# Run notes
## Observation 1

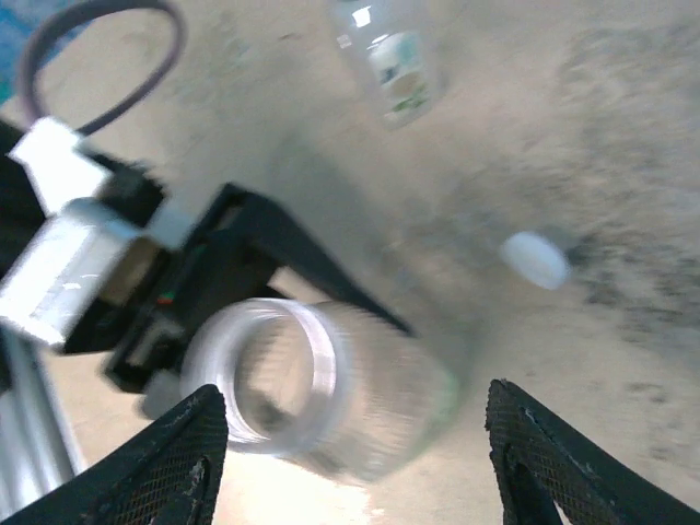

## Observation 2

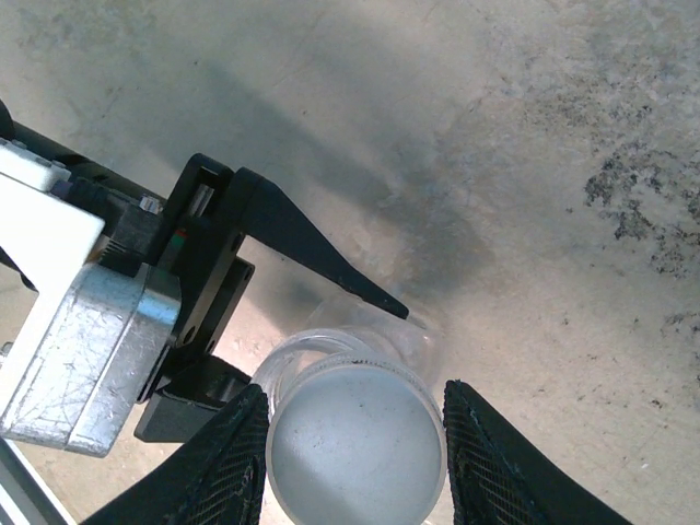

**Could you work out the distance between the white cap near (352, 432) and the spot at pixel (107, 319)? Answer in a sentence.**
My estimate is 0.060 metres.

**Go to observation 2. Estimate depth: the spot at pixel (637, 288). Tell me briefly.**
Roughly 0.239 metres from the viewpoint.

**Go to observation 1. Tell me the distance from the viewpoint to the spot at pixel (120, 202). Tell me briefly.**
Close to 0.129 metres.

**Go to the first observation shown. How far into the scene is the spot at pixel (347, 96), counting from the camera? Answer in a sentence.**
It's 0.372 metres away.

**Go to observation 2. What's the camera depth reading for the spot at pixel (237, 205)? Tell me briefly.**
Maybe 0.157 metres.

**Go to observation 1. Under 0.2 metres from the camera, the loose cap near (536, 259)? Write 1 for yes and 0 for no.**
0

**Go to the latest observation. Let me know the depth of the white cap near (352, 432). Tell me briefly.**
About 0.092 metres.

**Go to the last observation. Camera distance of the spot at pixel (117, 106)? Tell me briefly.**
About 0.321 metres.

